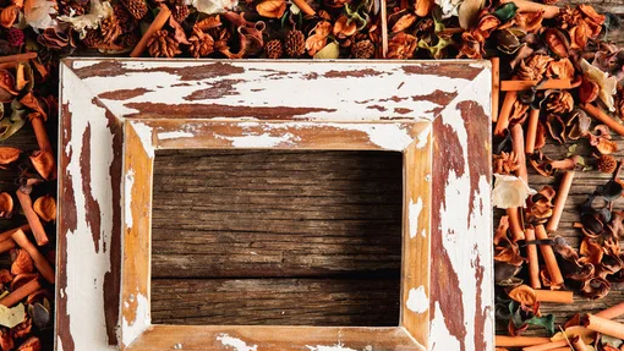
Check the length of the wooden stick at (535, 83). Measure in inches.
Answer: 2.0 in
